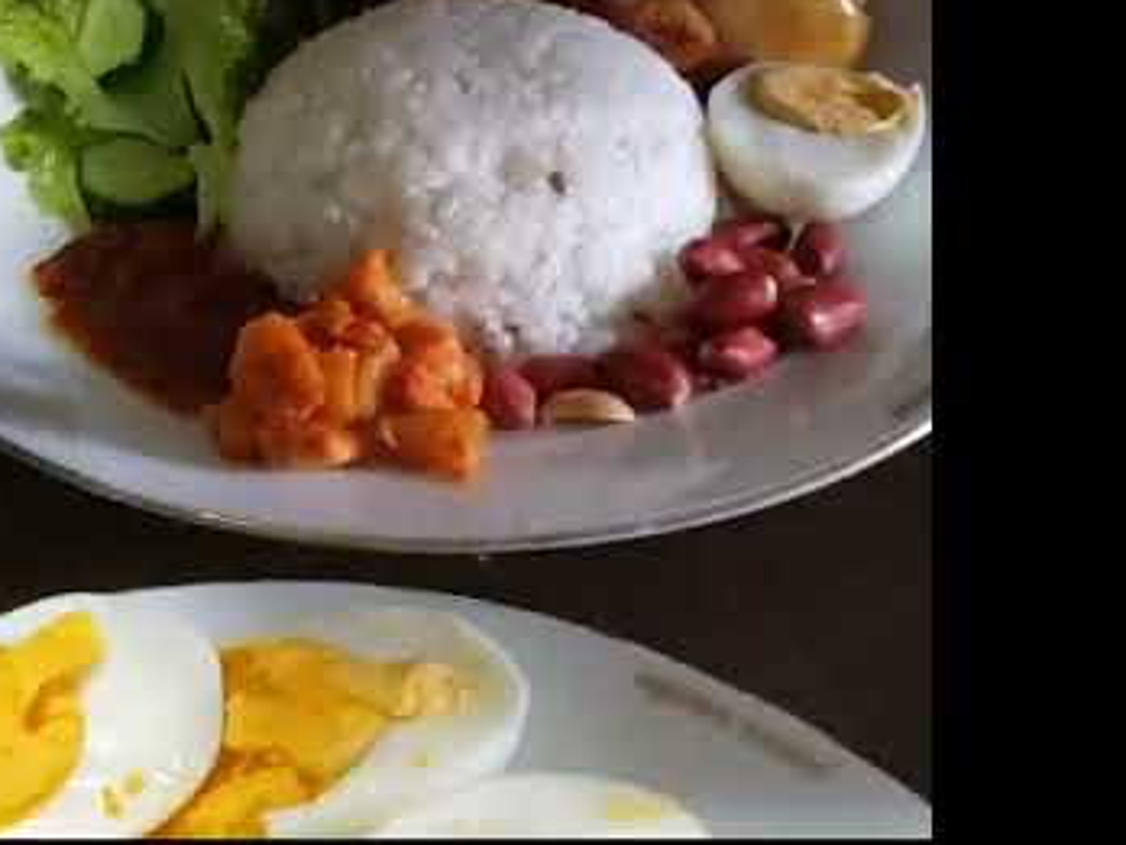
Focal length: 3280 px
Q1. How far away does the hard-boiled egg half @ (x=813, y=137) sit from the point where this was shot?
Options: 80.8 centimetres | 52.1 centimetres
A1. 80.8 centimetres

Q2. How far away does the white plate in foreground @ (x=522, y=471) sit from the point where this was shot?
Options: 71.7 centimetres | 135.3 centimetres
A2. 71.7 centimetres

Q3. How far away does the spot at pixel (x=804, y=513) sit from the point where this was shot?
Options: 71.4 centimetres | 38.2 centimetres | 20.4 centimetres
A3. 71.4 centimetres

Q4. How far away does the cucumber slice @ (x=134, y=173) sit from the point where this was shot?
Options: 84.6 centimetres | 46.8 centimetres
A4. 84.6 centimetres

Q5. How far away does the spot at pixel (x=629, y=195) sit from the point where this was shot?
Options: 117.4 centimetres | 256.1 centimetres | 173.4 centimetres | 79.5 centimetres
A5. 79.5 centimetres

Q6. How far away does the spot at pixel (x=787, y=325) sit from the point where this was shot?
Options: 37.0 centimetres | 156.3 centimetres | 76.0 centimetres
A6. 76.0 centimetres

